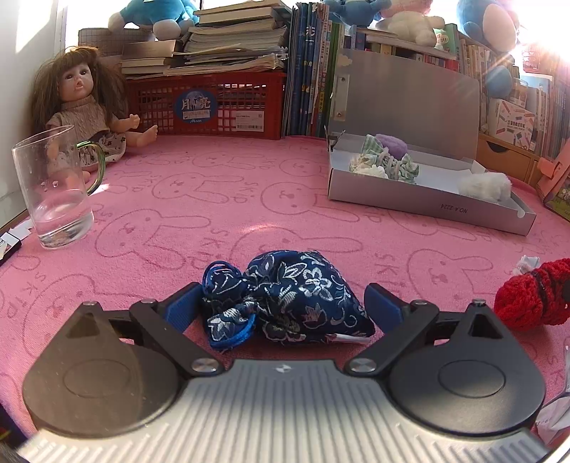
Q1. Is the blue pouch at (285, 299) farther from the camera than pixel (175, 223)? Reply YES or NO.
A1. NO.

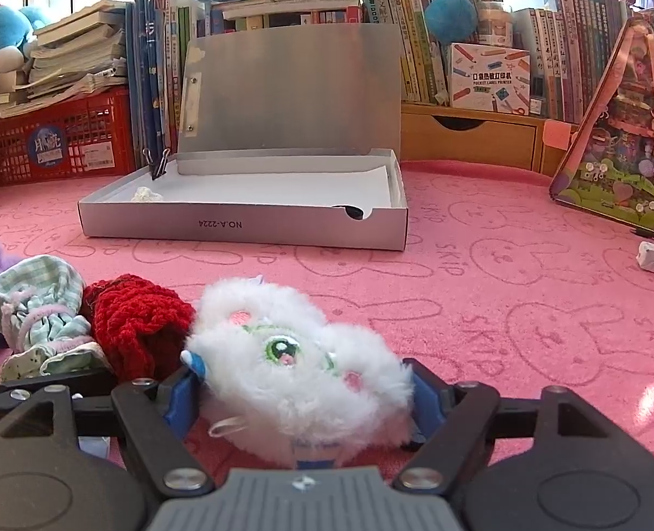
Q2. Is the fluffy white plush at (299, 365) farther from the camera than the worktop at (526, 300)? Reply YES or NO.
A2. NO.

